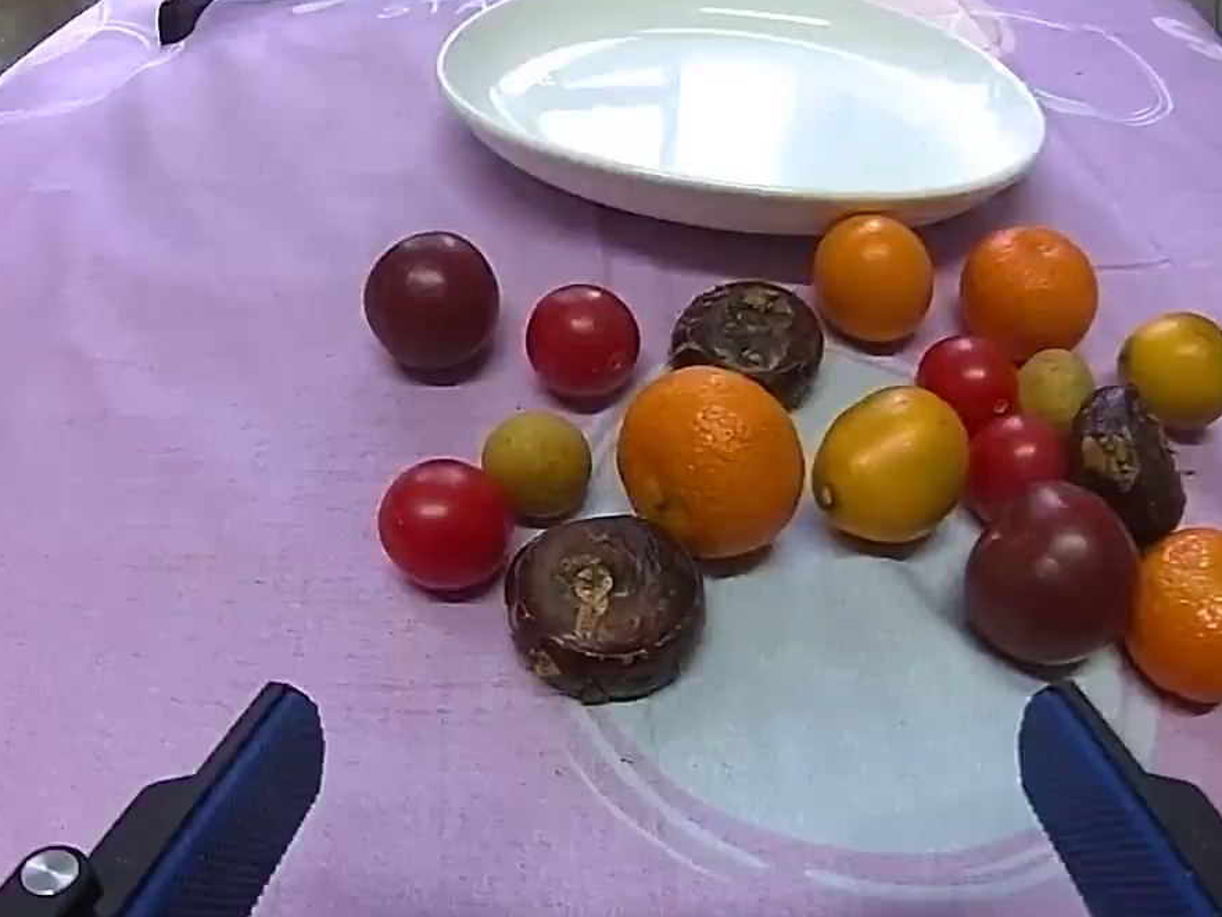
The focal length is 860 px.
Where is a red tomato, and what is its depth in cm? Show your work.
Location: (445, 522)
Opposite edges: (377, 526), (509, 526)
Size in the image = 509 - 377 = 132 px
Actual size ≈ 3.0 cm
Distance = focal length · actual size / size in the image = 860 · 3.0 / 132 = 19.5 cm
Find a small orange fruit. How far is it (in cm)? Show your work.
Location: (708, 447)
Opposite edges: (633, 401), (790, 517)
Size in the image = √((790 - 633)² + (517 - 401)²) = 195 px
Actual size ≈ 4.4 cm
Distance = focal length · actual size / size in the image = 860 · 4.4 / 195 = 19.4 cm
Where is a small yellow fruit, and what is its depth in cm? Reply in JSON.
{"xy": [538, 452], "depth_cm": 19.8}
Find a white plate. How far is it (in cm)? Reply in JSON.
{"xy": [731, 101], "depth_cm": 35.9}
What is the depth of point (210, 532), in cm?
20.0
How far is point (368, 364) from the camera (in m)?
0.245
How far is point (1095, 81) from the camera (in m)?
0.423
